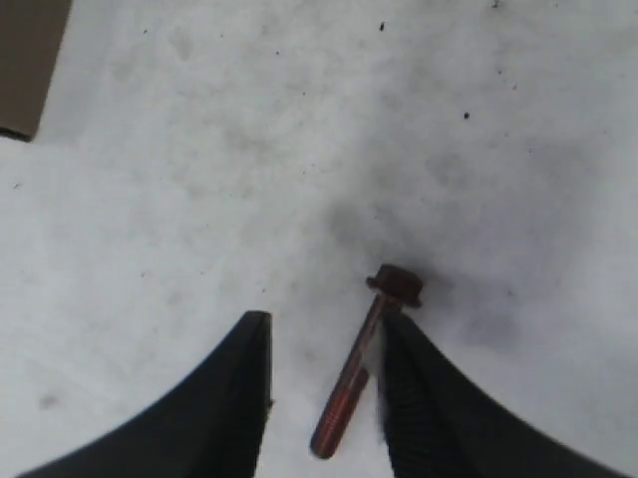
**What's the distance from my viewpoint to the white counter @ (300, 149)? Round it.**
19 centimetres

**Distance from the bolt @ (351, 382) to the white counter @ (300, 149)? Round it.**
9 centimetres

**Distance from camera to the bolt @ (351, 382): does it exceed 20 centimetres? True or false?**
false

